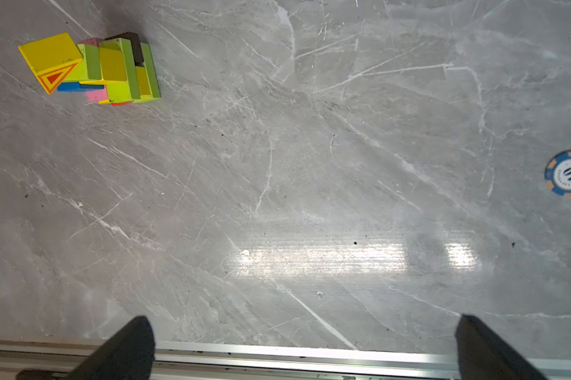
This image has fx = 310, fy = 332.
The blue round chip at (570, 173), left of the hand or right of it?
right
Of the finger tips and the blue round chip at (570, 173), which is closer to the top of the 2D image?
the blue round chip at (570, 173)
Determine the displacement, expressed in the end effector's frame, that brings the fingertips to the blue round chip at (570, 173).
right: 9.9 inches, then down: 2.1 inches, then forward: 7.3 inches
